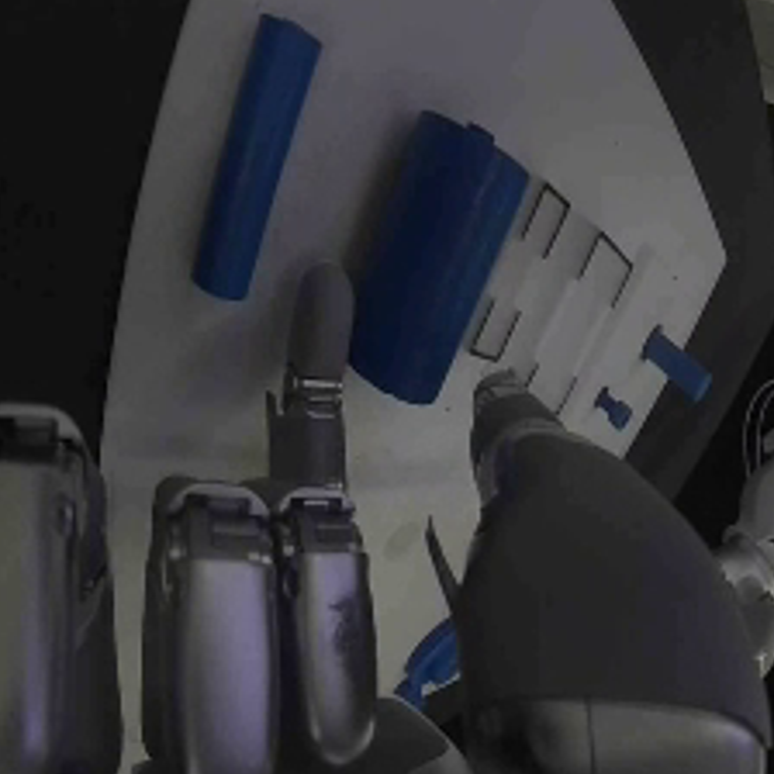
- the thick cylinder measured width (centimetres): 3.1
